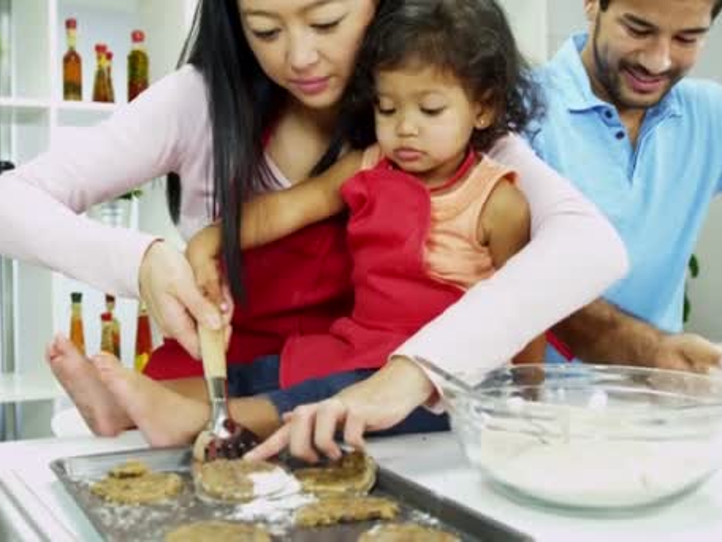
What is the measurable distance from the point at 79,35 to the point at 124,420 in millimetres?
2209

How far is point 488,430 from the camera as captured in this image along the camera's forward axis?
75cm

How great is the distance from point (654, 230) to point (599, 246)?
2.44 feet

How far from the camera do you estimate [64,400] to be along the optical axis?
2.72m

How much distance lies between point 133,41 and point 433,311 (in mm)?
1943

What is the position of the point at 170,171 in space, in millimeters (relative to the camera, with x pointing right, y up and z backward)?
(-276, 143, -1359)

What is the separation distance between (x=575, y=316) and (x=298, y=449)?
2.32 feet

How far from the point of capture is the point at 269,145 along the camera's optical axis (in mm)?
1351

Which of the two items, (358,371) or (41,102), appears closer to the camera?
(358,371)

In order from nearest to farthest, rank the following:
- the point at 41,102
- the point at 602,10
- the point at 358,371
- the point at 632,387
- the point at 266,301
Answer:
1. the point at 632,387
2. the point at 358,371
3. the point at 266,301
4. the point at 602,10
5. the point at 41,102

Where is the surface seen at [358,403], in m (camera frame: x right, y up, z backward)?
(0.00, -0.12, -0.87)

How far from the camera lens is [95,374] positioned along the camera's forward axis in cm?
107

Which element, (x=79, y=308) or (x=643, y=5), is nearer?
(x=643, y=5)

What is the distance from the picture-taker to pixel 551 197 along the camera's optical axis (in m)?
1.13

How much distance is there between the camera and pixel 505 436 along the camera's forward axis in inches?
29.2

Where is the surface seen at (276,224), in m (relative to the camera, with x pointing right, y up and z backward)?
(-0.11, 0.06, -1.25)

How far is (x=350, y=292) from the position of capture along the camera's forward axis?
1360mm

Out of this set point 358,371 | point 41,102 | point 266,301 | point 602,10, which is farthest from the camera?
point 41,102

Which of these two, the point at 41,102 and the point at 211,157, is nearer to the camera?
the point at 211,157

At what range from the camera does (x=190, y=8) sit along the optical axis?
2716 mm

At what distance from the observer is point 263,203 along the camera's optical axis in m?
1.25

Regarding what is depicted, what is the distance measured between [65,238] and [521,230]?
22.2 inches

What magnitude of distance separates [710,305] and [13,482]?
392 cm
